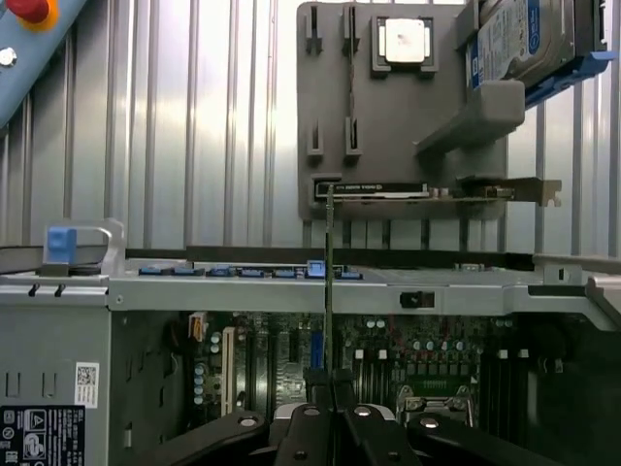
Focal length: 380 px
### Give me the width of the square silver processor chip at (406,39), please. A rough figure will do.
4 centimeters.

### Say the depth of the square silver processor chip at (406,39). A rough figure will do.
37 centimeters.

